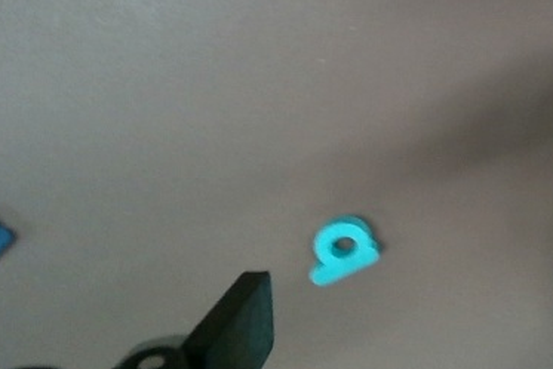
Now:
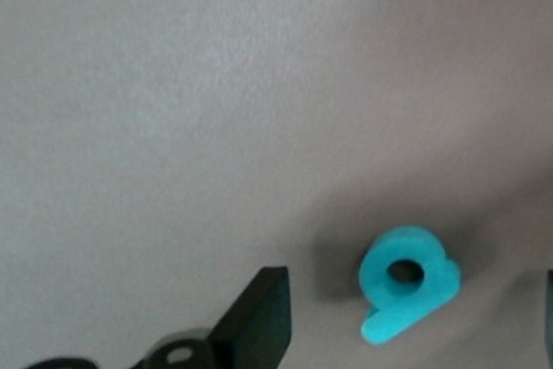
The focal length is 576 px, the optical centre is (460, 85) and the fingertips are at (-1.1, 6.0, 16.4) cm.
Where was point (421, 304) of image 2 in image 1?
[354, 264]
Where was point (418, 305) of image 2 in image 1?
[351, 265]
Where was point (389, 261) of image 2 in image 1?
[334, 237]
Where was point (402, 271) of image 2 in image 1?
[343, 243]
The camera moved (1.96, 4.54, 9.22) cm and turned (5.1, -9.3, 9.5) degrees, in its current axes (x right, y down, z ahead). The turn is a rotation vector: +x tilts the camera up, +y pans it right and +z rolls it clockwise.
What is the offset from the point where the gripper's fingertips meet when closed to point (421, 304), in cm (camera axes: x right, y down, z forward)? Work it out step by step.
Match in image 1: (354, 264)
Lens distortion: small
With the camera's turn undone = (354, 264) rotated by (-5.1, 9.3, -9.5) degrees = (482, 327)
Parallax in x = 482 − 421 = 61 px
Pixels from centre = 482 − 460 = 22 px
Depth = (focal length × move right − pixels from centre × move ahead) ÷ parallax = (576 × 1.96 − 22 × 9.22) ÷ 61 = (1128.96 − 202.84) ÷ 61 = 926.12 ÷ 61 = 15.2 cm
Right of the camera = (x − centre x) × depth ÷ focal length = (421 − 460) × 15.2 ÷ 576 = -1.0 cm
Down from the camera = (y − centre y) × depth ÷ focal length = (304 − 85) × 15.2 ÷ 576 = 5.8 cm
From the fingertips = (right, down, depth) − fingertips = (-1.0, 5.8, 15.2) − (-1.1, 6.0, 16.4) = (0.1, -0.2, -1.2) cm
Is that point where the fingertips would close? yes
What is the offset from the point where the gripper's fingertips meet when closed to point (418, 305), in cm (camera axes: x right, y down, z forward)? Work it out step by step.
Match in image 1: (351, 265)
Lens distortion: small
With the camera's turn undone = (351, 265) rotated by (-5.1, 9.3, -9.5) degrees = (479, 328)
Parallax in x = 479 − 418 = 61 px
Pixels from centre = 479 − 460 = 19 px
Depth = (focal length × move right − pixels from centre × move ahead) ÷ parallax = (576 × 1.96 − 19 × 9.22) ÷ 61 = (1128.96 − 175.18) ÷ 61 = 953.78 ÷ 61 = 15.6 cm
Right of the camera = (x − centre x) × depth ÷ focal length = (418 − 460) × 15.6 ÷ 576 = -1.1 cm
Down from the camera = (y − centre y) × depth ÷ focal length = (305 − 85) × 15.6 ÷ 576 = 6.0 cm
From the fingertips = (right, down, depth) − fingertips = (-1.1, 6.0, 15.6) − (-1.1, 6.0, 16.4) = (0.0, 0.0, -0.8) cm
Is that point where the fingertips would close? yes
